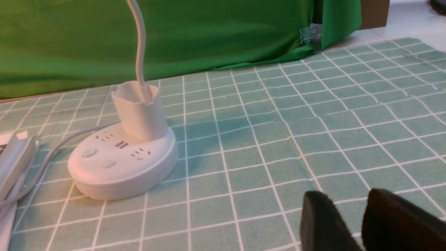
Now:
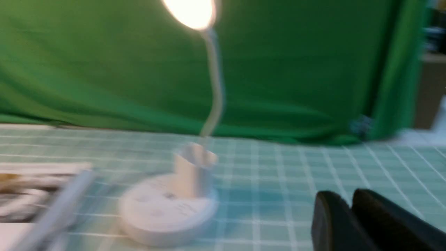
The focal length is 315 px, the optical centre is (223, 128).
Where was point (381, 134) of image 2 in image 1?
[335, 39]
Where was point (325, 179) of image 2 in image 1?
[287, 95]
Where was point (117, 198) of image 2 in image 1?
[67, 161]
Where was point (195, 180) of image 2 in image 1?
[145, 120]
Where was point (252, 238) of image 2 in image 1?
[223, 169]
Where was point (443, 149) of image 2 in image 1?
[397, 42]
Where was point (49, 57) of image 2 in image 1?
out of view
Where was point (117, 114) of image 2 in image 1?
[48, 75]
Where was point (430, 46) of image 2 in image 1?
out of view
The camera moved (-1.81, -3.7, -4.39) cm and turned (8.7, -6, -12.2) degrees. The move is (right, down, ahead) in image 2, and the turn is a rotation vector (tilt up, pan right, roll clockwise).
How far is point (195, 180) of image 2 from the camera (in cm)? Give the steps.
In image 1: (145, 120)
Lens distortion: small
Corrected for the turn = (145, 120) rotated by (-8.7, 6, 12.2) degrees = (177, 155)
Disparity in y = 155 - 180 = -25 px
Pixels from centre = 155 - 128 = 27 px
Depth = (focal length * move down - pixels from centre * move ahead) / disparity = (315 * (-3.7) - 27 * (-4.39)) / (-25) = (-1165.5 - (-118.53)) / (-25) = -1046.97 / (-25) = 41.9 cm
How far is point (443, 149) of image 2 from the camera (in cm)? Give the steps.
In image 1: (397, 42)
Lens distortion: small
Corrected for the turn = (397, 42) rotated by (-8.7, 6, 12.2) degrees = (449, 131)
Disparity in y = 131 - 149 = -18 px
Pixels from centre = 131 - 128 = 3 px
Depth = (focal length * move down - pixels from centre * move ahead) / disparity = (315 * (-3.7) - 3 * (-4.39)) / (-18) = (-1165.5 - (-13.17)) / (-18) = -1152.33 / (-18) = 64.0 cm
